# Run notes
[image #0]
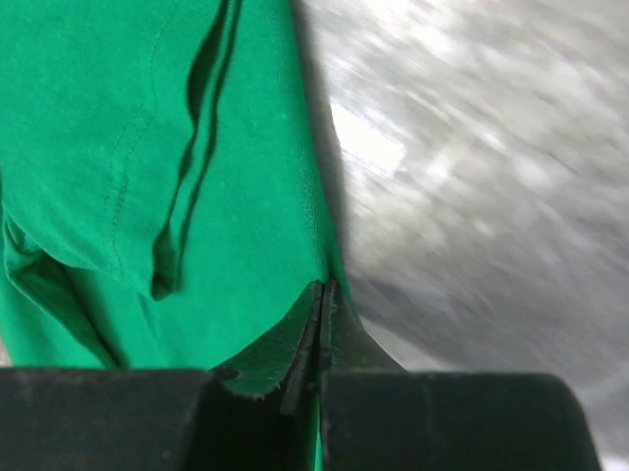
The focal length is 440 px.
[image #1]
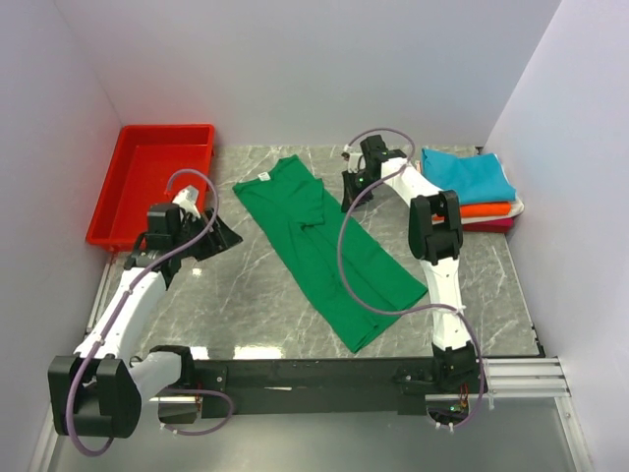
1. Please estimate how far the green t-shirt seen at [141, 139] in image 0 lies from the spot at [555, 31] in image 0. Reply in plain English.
I'd say 13.0 centimeters.
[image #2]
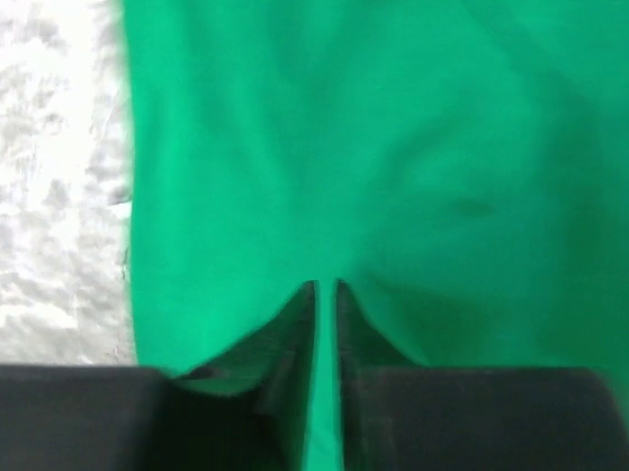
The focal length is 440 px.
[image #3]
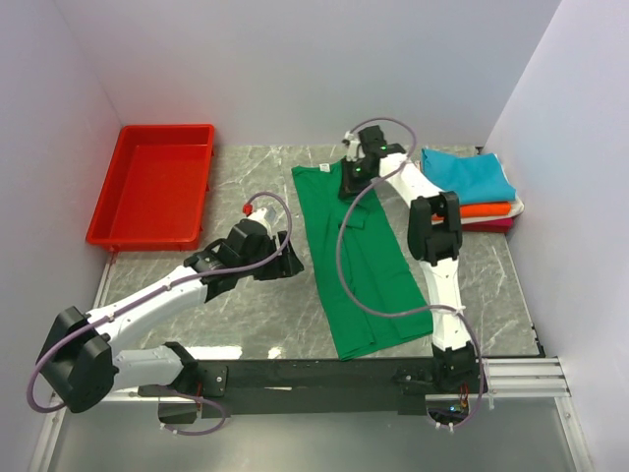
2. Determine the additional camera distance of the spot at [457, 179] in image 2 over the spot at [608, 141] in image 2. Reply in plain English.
2.3 centimeters.
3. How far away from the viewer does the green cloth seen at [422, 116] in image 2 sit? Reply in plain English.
It's 13.5 centimeters away.
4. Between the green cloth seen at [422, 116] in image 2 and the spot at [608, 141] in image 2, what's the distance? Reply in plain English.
roughly 5.2 centimeters
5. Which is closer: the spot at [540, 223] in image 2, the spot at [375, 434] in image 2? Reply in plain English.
Should be the spot at [375, 434] in image 2.
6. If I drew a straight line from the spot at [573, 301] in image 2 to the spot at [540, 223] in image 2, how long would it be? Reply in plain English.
About 2.7 centimeters.
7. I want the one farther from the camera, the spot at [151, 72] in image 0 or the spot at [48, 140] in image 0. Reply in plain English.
I'd go with the spot at [48, 140] in image 0.
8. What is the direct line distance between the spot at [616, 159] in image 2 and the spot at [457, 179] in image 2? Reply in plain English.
That's roughly 4.4 centimeters.
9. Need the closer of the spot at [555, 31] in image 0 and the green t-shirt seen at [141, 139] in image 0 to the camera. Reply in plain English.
the spot at [555, 31] in image 0
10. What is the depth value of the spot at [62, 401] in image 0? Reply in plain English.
Estimated at 3.4 centimeters.
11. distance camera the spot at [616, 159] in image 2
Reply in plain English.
Close to 11.5 centimeters.
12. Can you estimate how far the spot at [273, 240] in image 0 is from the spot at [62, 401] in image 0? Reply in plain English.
Just about 11.5 centimeters.
